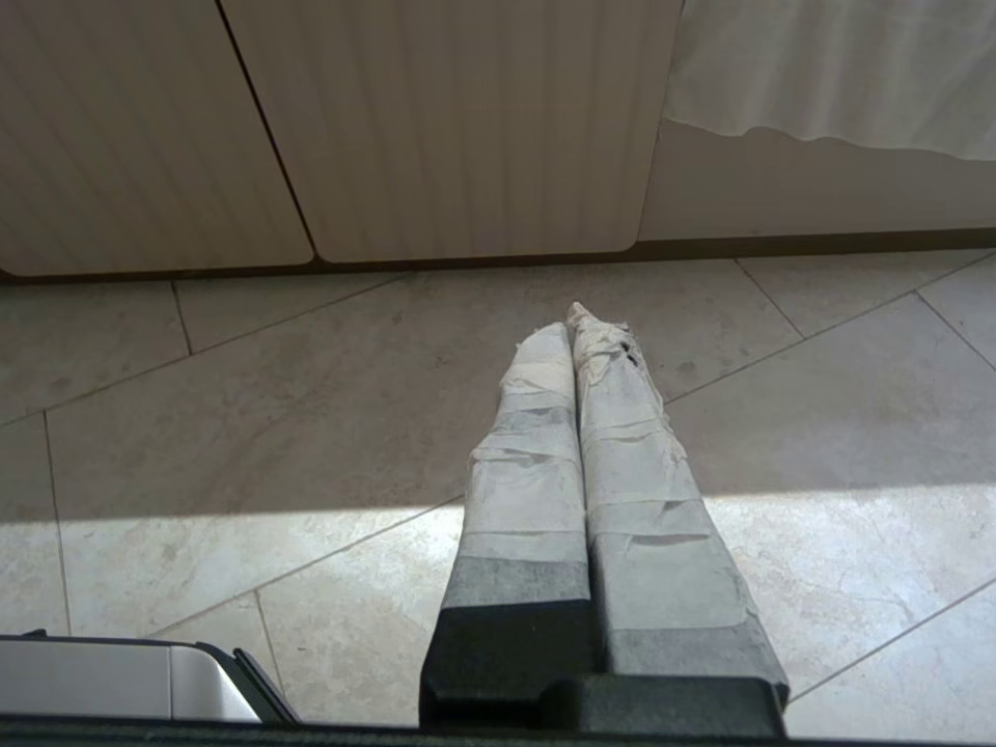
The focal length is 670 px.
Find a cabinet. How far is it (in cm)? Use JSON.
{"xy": [464, 126], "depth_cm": 71.8}
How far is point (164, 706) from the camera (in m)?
0.46
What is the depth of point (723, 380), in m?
0.84
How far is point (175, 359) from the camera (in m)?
0.88
